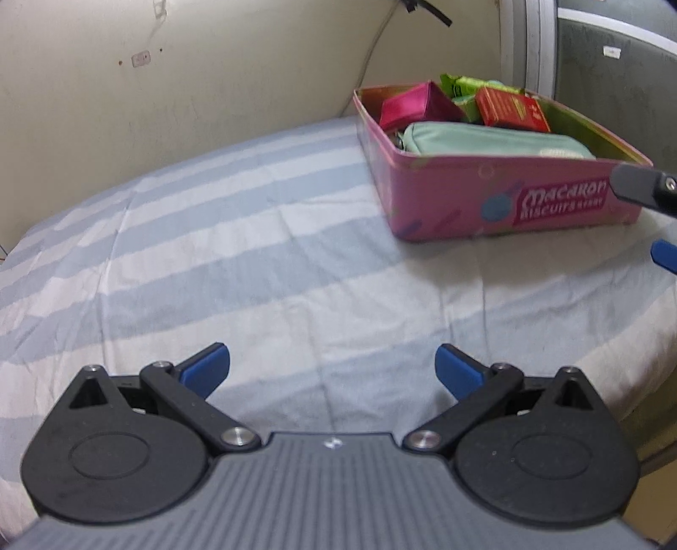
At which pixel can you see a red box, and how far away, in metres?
(512, 108), 0.288 metres

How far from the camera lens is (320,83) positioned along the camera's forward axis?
0.506m

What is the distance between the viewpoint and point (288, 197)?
31.6 cm

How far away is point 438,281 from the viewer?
20.9 centimetres

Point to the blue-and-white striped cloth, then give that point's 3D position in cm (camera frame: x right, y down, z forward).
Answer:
(253,253), at (-6.4, -1.6, 25.5)

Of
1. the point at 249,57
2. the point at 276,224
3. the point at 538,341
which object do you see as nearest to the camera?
the point at 538,341

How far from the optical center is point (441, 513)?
0.040 meters

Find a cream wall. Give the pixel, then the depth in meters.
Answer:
(169, 85), 0.421 meters

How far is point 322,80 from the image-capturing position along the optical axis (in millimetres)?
503

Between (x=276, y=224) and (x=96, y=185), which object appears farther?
(x=96, y=185)

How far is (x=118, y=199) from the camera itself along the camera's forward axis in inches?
16.53

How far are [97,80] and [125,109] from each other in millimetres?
88

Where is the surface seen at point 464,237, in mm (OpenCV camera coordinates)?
(107, -28, 235)

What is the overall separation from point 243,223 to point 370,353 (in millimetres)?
184

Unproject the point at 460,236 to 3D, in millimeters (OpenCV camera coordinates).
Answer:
(103, -29, 235)

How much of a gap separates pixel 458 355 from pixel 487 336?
0.071m

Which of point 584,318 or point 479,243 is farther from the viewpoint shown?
point 479,243

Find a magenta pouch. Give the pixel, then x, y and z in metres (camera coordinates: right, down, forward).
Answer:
[417,105], at (0.094, -0.181, 0.300)

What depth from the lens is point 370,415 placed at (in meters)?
0.147

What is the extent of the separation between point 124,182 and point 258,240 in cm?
43.2

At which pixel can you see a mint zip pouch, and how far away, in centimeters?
(486,141), 26.5 centimeters

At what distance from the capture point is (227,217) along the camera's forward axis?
0.305 m
